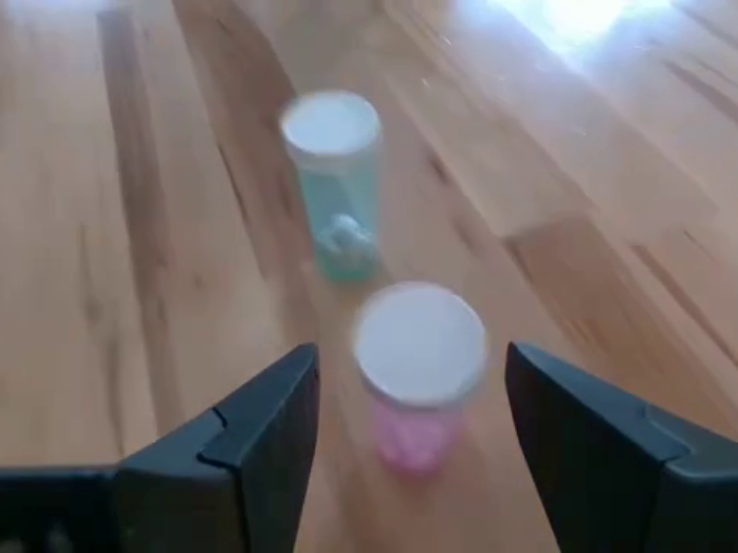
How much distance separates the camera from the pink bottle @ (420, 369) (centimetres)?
10 centimetres or so.
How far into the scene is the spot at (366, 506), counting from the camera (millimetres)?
Approximately 137 millimetres.
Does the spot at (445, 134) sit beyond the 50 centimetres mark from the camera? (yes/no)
no
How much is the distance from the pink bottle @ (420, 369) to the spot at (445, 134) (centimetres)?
The distance is about 16 centimetres.
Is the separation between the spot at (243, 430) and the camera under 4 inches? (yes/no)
yes
